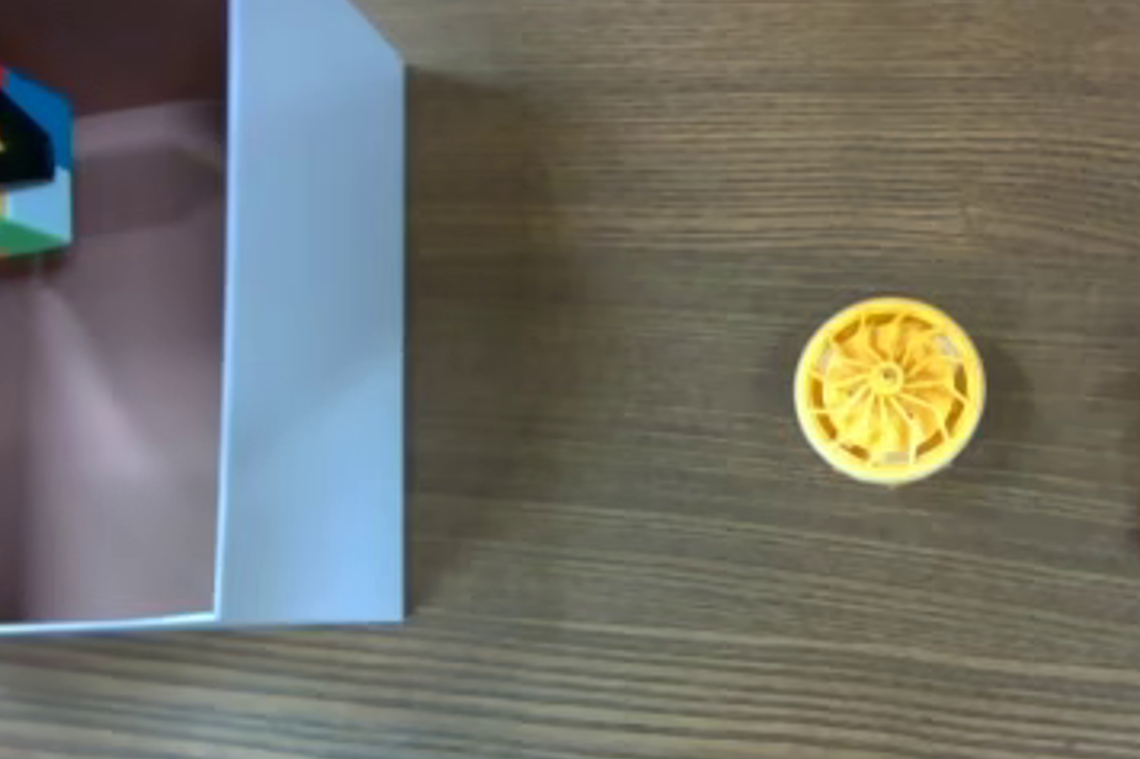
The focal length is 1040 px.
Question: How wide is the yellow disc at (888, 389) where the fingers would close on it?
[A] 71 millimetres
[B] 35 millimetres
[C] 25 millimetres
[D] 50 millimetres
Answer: [D] 50 millimetres

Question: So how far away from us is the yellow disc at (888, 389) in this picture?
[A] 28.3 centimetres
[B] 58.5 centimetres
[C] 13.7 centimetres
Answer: [A] 28.3 centimetres

